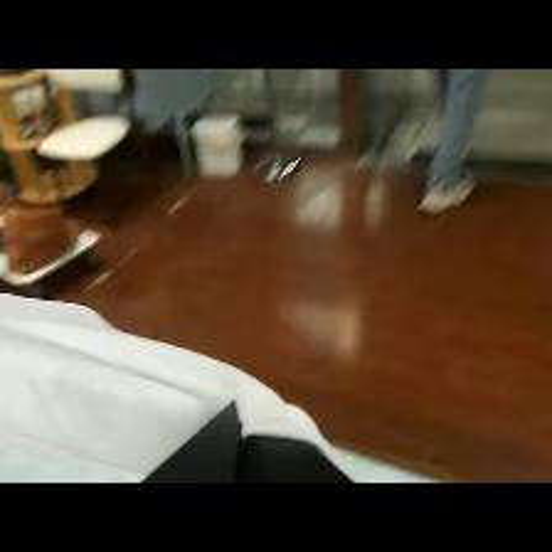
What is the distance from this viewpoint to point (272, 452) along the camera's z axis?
0.149m

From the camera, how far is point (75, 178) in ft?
7.638

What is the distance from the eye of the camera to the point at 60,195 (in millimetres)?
2328

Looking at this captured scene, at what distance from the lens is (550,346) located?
126.7 centimetres

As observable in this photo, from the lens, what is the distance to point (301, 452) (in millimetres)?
148

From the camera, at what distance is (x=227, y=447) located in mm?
153
